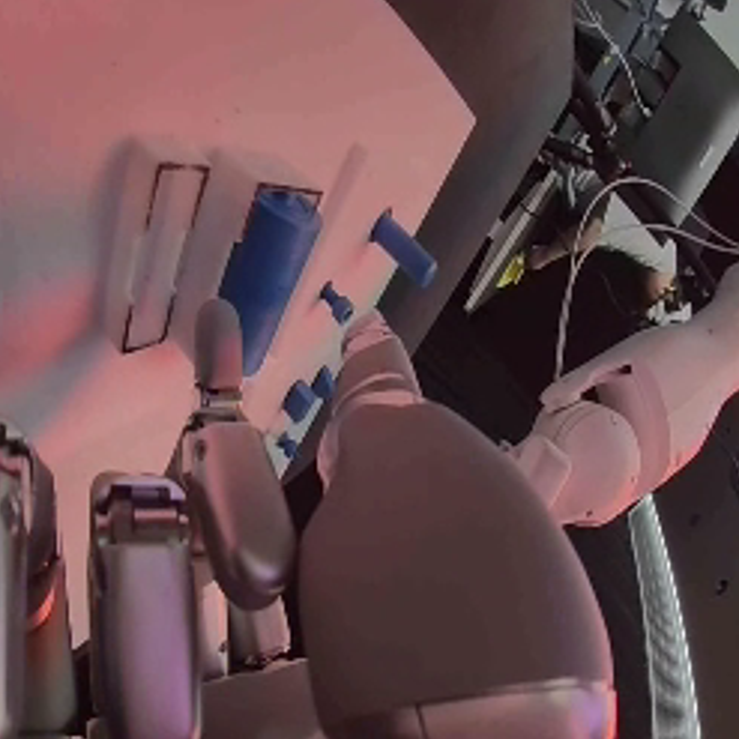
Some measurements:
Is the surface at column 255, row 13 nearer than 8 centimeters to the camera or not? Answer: No
